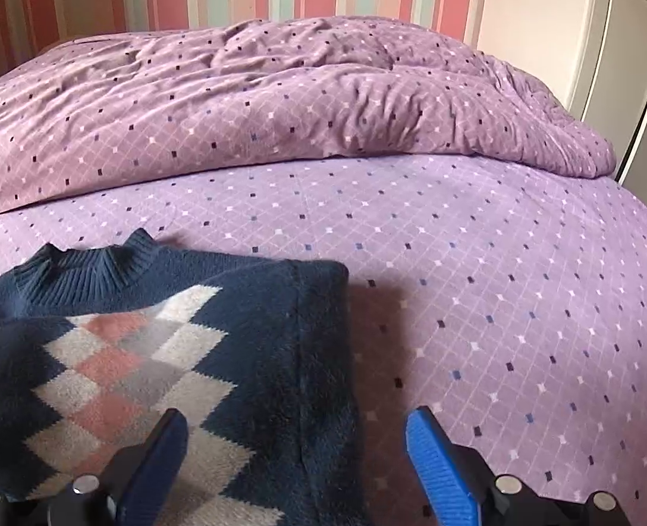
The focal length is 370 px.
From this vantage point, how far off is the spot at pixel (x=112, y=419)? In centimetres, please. ~18.1 centimetres
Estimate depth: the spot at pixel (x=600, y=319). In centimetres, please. ~31.7 centimetres
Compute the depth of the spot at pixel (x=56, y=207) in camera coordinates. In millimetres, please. ~413 millimetres
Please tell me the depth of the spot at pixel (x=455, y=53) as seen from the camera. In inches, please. ~25.3 inches
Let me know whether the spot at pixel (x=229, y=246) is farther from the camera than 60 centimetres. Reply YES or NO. NO
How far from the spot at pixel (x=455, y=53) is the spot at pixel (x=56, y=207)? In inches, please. ~30.4 inches
